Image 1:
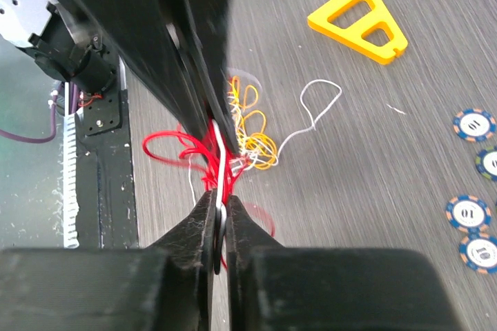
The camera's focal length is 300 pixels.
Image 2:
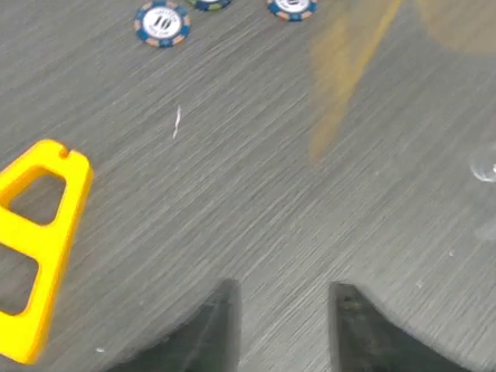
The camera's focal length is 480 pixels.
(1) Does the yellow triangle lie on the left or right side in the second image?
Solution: Left.
